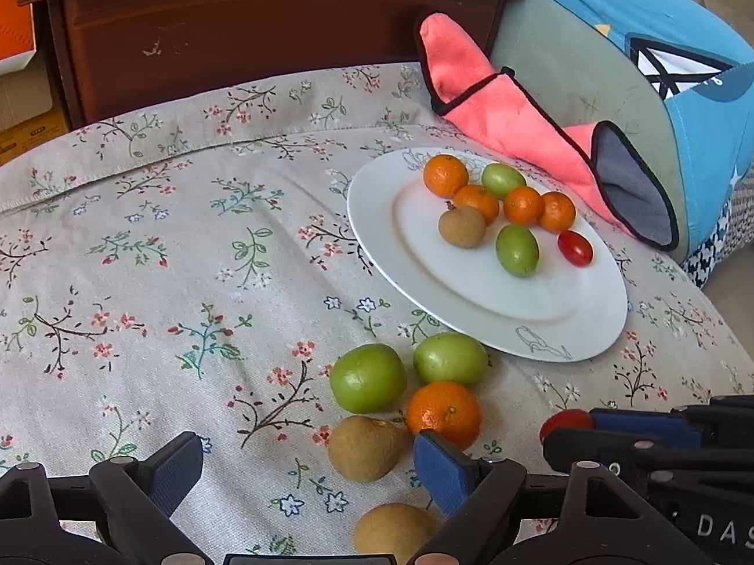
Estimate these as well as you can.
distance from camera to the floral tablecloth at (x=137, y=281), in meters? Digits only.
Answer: 0.229
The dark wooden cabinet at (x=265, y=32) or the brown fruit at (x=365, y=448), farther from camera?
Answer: dark wooden cabinet
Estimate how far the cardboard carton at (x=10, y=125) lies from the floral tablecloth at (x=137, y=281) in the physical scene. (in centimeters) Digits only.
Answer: 31.1
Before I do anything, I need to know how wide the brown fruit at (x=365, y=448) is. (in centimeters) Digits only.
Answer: 3.1
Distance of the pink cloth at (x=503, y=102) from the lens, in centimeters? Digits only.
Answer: 35.7
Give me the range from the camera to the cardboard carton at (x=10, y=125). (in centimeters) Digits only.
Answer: 33.6
